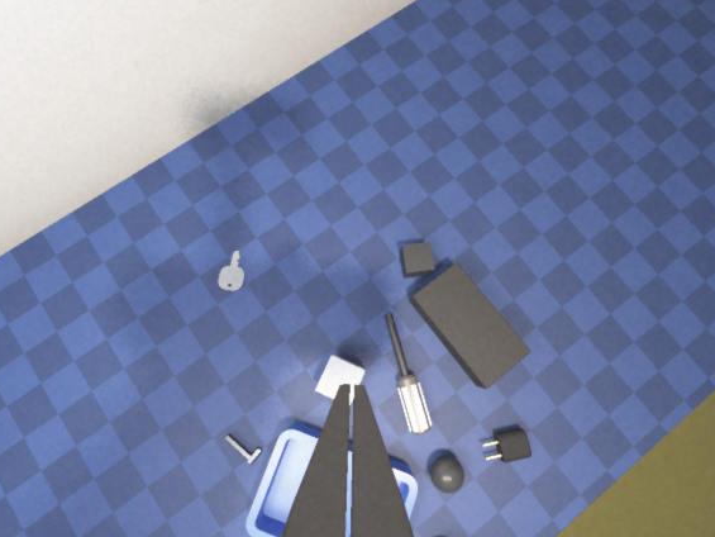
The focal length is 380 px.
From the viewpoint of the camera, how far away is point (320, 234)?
440 millimetres

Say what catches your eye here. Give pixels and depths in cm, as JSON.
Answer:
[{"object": "box", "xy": [470, 327], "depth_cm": 37.9}, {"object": "hex key", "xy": [243, 450], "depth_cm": 38.6}, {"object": "block", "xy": [416, 260], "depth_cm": 40.1}, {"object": "ball", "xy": [447, 474], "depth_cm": 35.4}, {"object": "screwdriver", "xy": [409, 388], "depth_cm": 38.2}, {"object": "cube", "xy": [338, 376], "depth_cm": 37.1}]

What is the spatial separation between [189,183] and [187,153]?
0.124 feet

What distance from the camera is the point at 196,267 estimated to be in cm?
43.4

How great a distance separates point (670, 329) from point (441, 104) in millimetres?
374

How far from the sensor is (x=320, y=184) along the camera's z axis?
0.45 m

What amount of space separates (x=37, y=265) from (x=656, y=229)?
28.09 inches

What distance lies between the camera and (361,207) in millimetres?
447

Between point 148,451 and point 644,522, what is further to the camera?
point 644,522

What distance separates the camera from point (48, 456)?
394 millimetres

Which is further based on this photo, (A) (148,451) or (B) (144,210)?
(B) (144,210)

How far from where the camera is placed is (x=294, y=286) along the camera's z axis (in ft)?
1.40

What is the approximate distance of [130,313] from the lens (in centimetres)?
42.4

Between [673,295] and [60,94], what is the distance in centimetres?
76.5

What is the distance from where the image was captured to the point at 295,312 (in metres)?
0.42

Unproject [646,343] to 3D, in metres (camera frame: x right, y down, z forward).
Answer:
(0.321, 0.084, 0.408)

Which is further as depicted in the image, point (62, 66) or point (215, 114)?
point (215, 114)

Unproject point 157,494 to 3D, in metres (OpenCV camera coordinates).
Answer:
(-0.201, 0.227, 0.385)
